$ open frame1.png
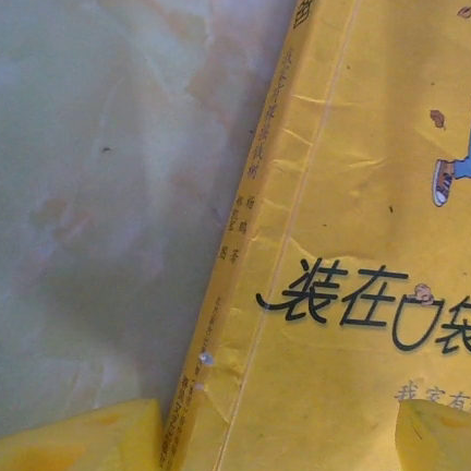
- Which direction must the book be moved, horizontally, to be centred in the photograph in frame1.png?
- Left.
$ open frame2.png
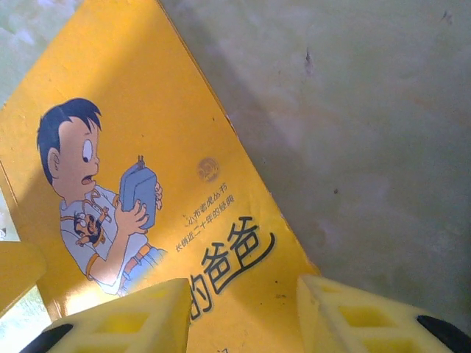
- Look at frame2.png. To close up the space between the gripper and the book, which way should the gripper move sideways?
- Left.
